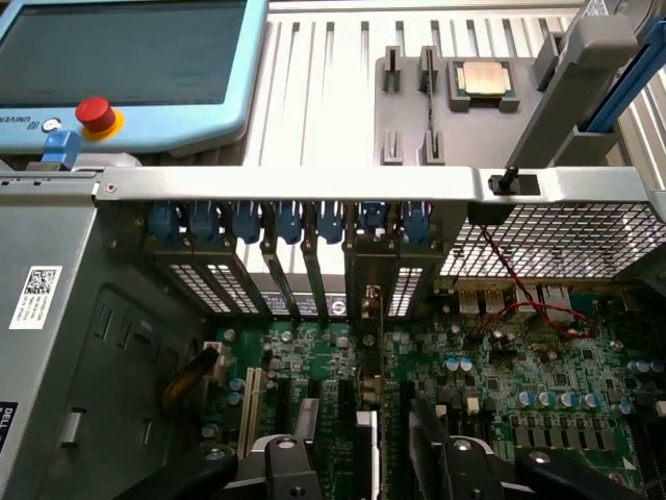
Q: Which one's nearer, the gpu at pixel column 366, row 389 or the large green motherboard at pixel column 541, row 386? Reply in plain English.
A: Of the large green motherboard at pixel column 541, row 386 and the gpu at pixel column 366, row 389, the one nearer the lens is the gpu.
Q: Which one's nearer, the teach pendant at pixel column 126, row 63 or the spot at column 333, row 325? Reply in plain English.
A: Of the spot at column 333, row 325 and the teach pendant at pixel column 126, row 63, the one nearer the lens is the spot at column 333, row 325.
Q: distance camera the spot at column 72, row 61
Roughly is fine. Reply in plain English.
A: The depth of the spot at column 72, row 61 is 42 cm.
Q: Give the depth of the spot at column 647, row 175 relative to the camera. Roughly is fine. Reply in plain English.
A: Measured from the camera, the spot at column 647, row 175 is 36 cm away.
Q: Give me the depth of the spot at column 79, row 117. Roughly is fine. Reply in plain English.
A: In camera coordinates, the spot at column 79, row 117 has a depth of 34 cm.
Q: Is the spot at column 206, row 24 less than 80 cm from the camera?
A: Yes
